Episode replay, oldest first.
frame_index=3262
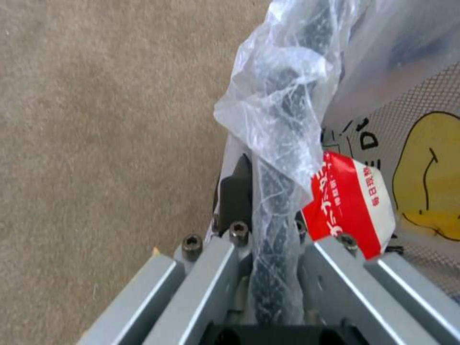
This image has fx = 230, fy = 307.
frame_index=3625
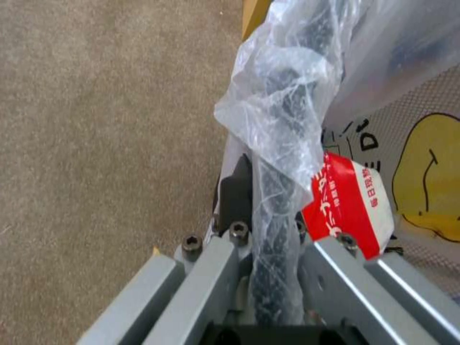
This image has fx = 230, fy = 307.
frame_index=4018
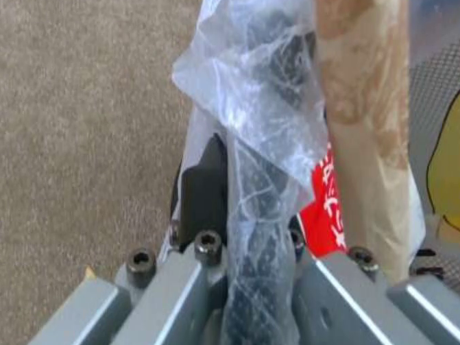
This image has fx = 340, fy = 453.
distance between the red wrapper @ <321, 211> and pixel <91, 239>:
25.6 centimeters
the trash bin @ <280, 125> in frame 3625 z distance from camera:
10.3 centimeters
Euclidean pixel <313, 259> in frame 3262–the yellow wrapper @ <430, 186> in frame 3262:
18.2 centimeters
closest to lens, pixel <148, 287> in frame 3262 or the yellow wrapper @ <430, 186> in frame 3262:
pixel <148, 287> in frame 3262
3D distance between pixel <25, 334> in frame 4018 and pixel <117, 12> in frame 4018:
33.0 centimeters
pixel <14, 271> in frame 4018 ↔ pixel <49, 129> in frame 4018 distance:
12.8 centimeters
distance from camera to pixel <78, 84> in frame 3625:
39.9 centimeters
